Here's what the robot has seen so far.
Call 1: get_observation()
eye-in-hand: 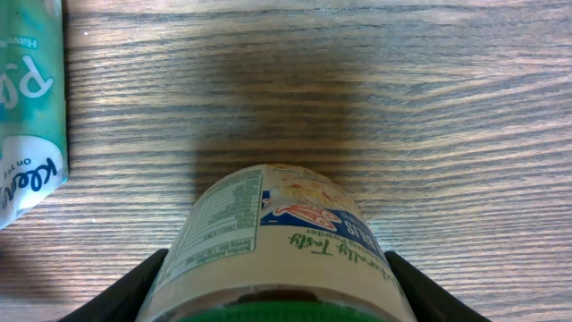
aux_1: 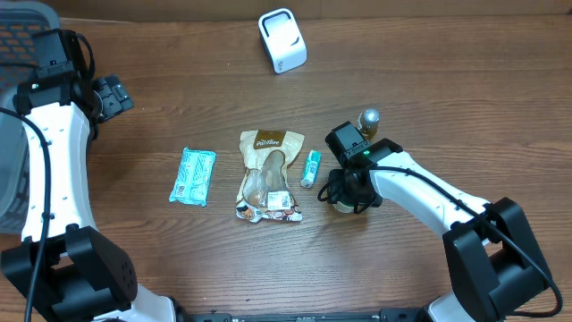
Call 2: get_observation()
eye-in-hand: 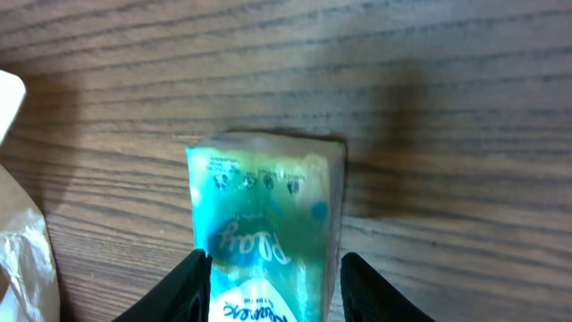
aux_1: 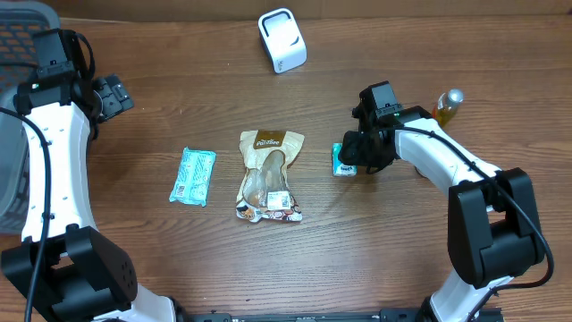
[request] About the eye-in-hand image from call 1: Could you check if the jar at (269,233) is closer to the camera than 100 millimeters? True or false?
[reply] true
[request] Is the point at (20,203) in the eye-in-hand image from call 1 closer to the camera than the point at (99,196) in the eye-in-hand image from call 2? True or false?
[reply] true
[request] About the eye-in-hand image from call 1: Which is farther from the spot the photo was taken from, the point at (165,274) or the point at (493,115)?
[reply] the point at (493,115)
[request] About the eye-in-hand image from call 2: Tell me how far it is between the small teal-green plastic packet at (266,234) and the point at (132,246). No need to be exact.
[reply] 100 millimeters
